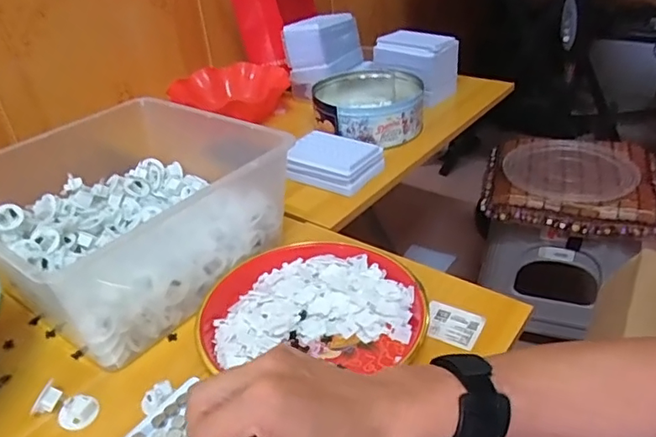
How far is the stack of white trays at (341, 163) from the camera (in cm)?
79.7
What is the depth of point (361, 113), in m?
0.89
